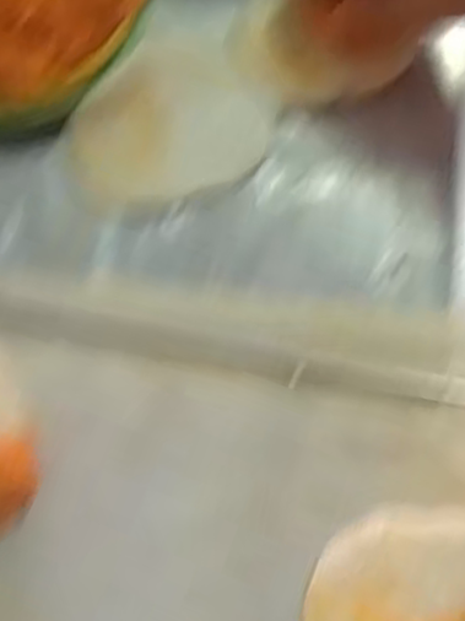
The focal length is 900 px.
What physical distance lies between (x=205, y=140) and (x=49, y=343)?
4.81 inches

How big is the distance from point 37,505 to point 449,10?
280 millimetres

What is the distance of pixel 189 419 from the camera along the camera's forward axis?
0.41 meters

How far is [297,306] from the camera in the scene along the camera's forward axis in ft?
1.40

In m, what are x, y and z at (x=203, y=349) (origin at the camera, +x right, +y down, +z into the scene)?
(-0.014, 0.017, 0.416)

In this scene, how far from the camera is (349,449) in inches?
15.85

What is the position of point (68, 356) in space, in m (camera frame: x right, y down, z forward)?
(-0.074, 0.020, 0.410)

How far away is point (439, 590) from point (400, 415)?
7.4 centimetres

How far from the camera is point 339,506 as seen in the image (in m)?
0.39

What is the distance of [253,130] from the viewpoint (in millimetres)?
440

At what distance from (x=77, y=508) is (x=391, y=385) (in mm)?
148

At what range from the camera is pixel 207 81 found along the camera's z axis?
0.44 m

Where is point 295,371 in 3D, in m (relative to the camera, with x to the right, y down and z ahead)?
(0.028, 0.027, 0.413)

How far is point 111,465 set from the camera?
39.8cm

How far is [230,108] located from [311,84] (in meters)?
0.04

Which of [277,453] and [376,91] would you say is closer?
[277,453]

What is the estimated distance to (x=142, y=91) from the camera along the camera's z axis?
43.0cm

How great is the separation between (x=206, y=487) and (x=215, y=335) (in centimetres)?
6.8

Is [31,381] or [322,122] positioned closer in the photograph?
[31,381]

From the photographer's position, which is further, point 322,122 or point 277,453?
point 322,122

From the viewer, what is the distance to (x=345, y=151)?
0.45 metres
